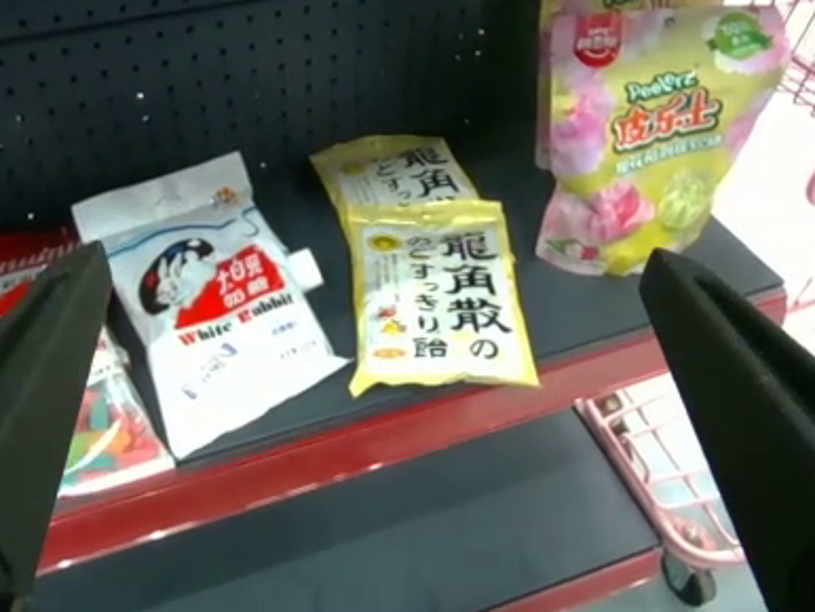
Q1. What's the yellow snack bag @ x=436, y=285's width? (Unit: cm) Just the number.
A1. 12.3

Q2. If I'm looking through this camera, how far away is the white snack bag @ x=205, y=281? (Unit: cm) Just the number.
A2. 50.3

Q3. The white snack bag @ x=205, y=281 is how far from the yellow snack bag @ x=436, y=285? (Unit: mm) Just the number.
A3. 172

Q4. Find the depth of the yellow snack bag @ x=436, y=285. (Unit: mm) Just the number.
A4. 526

